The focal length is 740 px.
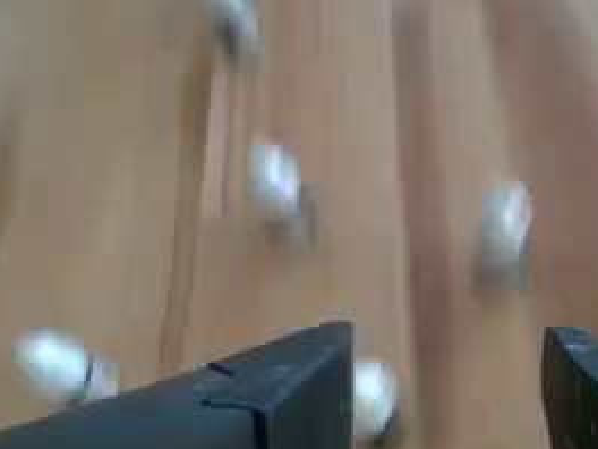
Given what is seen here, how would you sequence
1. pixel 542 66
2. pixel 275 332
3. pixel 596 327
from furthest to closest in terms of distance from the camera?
pixel 542 66
pixel 275 332
pixel 596 327

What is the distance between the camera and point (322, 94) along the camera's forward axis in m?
0.347

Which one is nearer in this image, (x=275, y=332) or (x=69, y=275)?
(x=275, y=332)

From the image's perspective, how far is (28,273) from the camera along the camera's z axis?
0.339 m

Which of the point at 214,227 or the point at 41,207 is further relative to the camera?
the point at 41,207

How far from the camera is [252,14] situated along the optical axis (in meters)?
0.390

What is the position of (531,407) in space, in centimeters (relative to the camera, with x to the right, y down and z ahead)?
(8.0, 6.3, 24.5)

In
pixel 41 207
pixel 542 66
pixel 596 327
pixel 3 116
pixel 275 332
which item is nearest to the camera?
pixel 596 327

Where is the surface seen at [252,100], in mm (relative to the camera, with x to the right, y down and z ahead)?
(-21, -59, 358)

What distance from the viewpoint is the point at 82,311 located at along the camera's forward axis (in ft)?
1.049

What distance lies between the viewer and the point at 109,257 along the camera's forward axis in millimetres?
331

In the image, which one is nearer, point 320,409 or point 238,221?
point 320,409

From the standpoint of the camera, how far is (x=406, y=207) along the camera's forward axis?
0.302 meters

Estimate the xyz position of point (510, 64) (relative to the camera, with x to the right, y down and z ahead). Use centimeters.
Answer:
(9.7, -7.3, 32.5)

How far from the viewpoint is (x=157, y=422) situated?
2.58 inches

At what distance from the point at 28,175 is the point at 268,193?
154 mm

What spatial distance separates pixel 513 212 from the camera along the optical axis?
238 mm

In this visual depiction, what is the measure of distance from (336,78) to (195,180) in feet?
0.268

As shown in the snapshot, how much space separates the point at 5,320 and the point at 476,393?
202 mm

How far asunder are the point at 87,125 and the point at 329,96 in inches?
4.86

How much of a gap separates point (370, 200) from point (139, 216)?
10.5 centimetres

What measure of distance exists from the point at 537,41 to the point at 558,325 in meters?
0.141

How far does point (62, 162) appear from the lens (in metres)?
0.370
